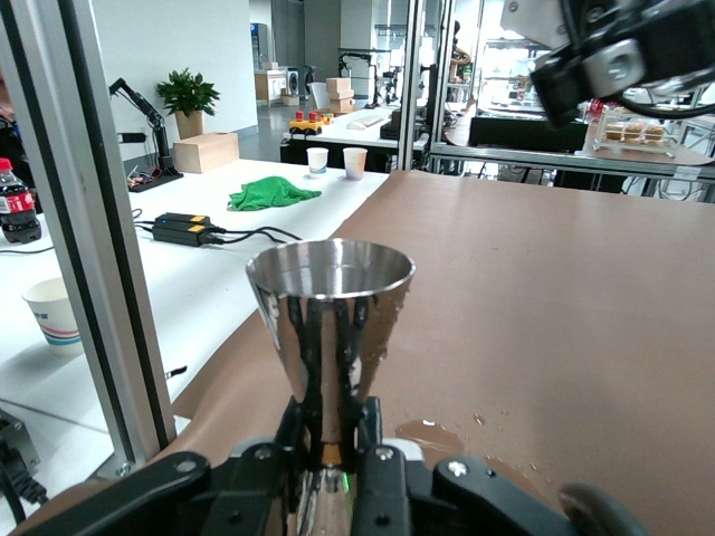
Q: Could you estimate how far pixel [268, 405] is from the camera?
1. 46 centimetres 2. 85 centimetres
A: 1
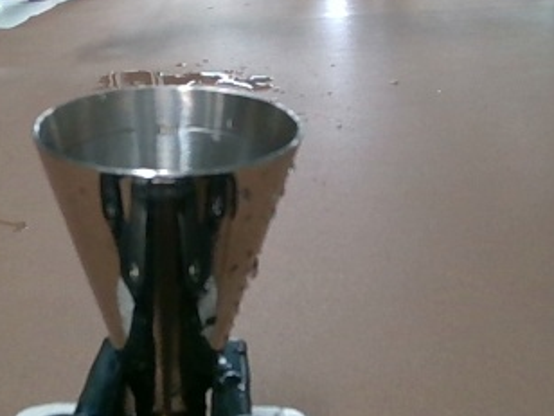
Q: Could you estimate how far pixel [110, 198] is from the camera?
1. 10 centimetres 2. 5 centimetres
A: 1
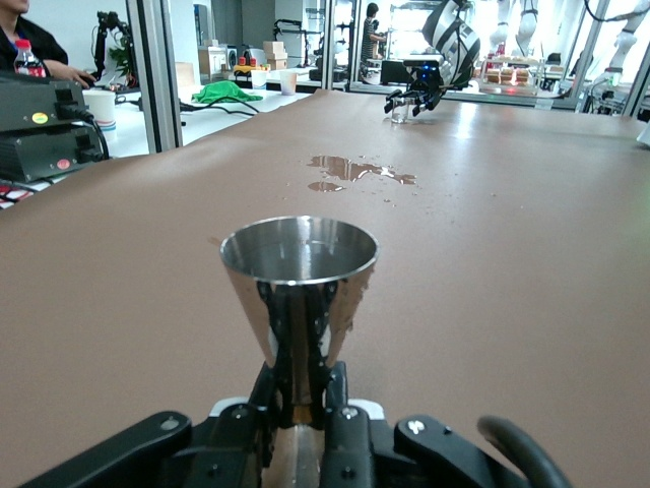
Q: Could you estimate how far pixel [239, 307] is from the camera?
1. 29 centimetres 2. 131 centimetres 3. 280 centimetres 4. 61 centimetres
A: 1
